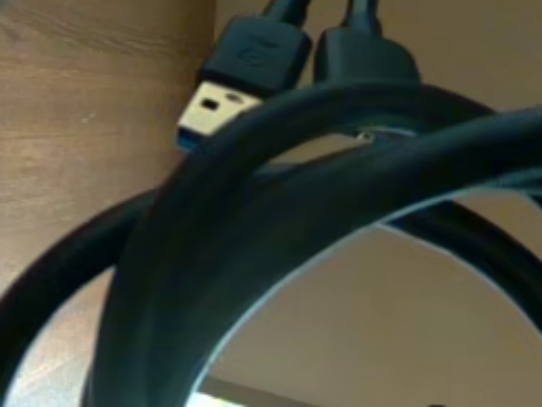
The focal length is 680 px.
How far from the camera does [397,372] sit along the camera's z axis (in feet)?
2.649

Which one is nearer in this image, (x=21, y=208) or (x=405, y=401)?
(x=21, y=208)

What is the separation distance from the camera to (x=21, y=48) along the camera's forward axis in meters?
0.501

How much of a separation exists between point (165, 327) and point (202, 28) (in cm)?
76.8

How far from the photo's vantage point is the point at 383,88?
0.084m

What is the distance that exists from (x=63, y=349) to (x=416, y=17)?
521 mm

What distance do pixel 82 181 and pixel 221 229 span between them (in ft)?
1.818

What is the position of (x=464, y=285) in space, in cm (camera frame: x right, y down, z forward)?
(21.4, 9.2, 77.2)

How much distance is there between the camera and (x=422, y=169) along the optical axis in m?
0.075

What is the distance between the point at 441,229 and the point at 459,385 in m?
0.744

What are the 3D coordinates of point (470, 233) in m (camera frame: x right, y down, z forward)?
(0.028, 0.004, 0.096)

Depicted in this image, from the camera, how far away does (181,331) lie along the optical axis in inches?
3.01

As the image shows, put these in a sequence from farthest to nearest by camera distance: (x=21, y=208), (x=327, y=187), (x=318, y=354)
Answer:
(x=318, y=354), (x=21, y=208), (x=327, y=187)

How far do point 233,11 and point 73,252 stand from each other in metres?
0.790

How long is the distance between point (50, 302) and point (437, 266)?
2.404 ft

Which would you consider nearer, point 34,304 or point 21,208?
point 34,304

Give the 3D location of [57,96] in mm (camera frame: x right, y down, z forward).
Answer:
(-179, -89, 551)

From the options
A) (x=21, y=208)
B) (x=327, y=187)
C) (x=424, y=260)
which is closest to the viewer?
(x=327, y=187)

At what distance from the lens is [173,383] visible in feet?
0.251

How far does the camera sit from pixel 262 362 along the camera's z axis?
865 mm

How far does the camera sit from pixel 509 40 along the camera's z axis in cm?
74.8

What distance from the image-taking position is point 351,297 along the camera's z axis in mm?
815
